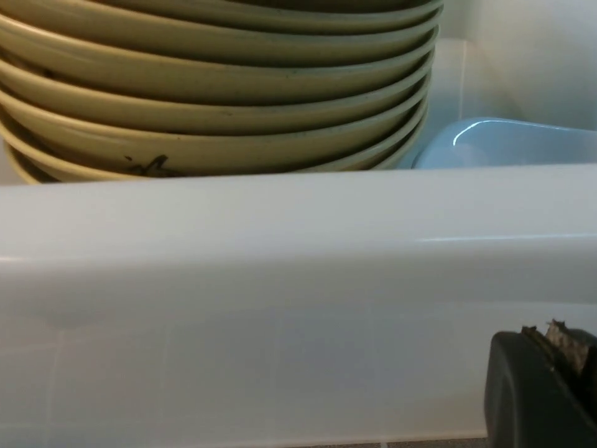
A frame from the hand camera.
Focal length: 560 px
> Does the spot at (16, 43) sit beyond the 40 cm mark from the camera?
No
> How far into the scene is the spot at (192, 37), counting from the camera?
17.2 cm
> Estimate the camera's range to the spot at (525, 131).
26.9 cm
